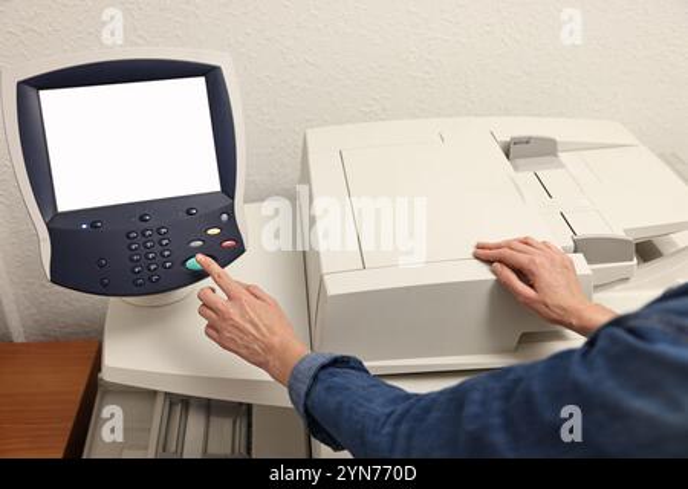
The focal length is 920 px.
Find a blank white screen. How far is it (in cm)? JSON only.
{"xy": [129, 142], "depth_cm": 124.8}
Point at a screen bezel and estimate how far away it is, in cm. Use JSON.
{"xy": [118, 77], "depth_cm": 122.1}
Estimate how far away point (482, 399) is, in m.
0.996
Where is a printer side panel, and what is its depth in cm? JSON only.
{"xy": [424, 314], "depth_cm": 122.0}
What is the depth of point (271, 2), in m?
1.515
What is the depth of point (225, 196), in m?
1.300
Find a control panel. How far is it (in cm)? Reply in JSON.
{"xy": [142, 245], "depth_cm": 125.5}
